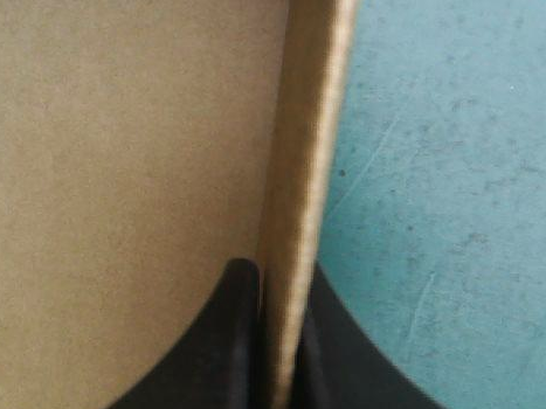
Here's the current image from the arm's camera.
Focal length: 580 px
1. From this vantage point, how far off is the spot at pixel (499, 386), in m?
Its depth is about 0.212 m.
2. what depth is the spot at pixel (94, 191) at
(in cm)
Roughly 19.1 cm.
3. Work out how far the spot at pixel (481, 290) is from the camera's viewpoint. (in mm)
The depth is 210 mm.
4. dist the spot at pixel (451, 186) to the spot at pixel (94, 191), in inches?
The distance is about 4.9 in.
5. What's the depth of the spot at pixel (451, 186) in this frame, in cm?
Around 20.8 cm.
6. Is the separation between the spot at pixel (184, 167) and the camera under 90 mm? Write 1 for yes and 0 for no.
0
